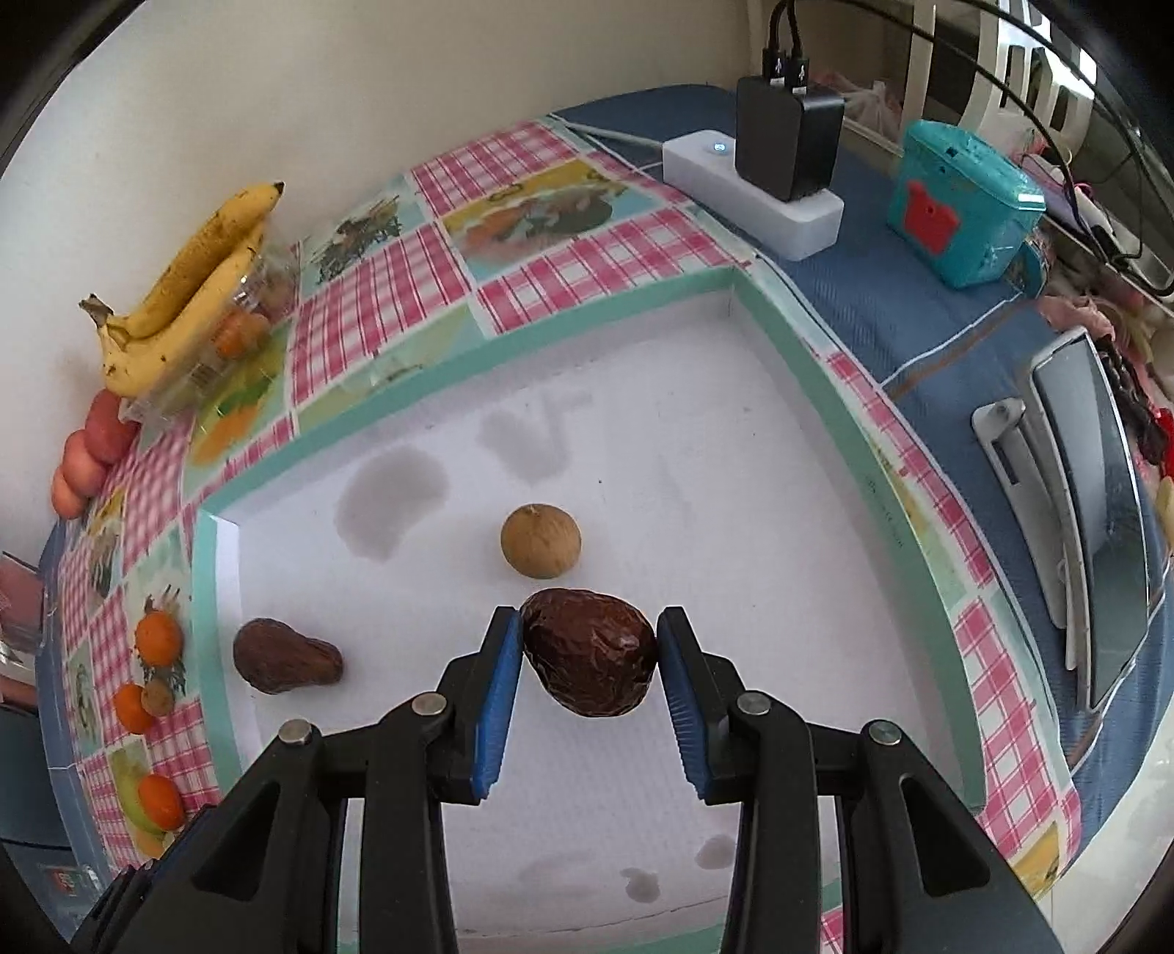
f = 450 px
How much is the width of the small brown round fruit at (541,541)? [meters] Use a full sentence.
=> To grasp the small brown round fruit at (541,541), the gripper must open about 0.027 meters.
Between the dark brown avocado at (591,661) and the small brown round fruit at (541,541), what's the distance? [meters] Use a full sentence.
=> Measured in 3D, the distance from the dark brown avocado at (591,661) to the small brown round fruit at (541,541) is 0.047 meters.
Could you estimate how far the power strip at (753,195) is from the camera? [meters] Use a full sentence.
=> Measured from the camera, the power strip at (753,195) is 0.183 meters away.
Which sits further from the lens, the small brown round fruit at (541,541) or the dark brown avocado at (591,661)? Use a full sentence.
=> Measured from the camera, the farther of the dark brown avocado at (591,661) and the small brown round fruit at (541,541) is the small brown round fruit.
